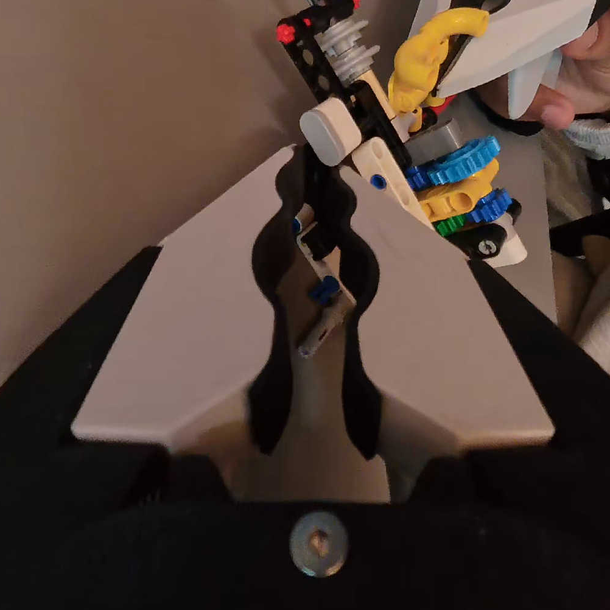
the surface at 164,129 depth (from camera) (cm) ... 13.2
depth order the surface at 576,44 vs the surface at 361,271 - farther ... surface at 576,44
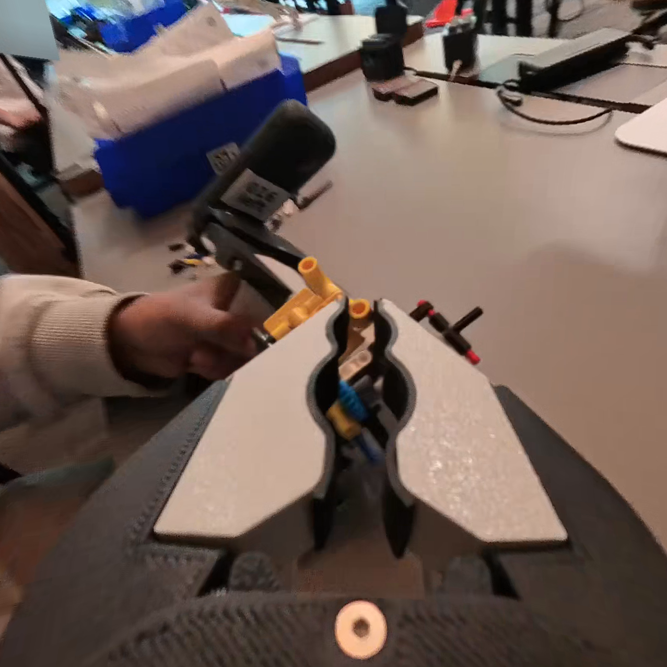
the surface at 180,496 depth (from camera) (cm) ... 7.1
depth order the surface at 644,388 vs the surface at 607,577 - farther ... surface at 644,388
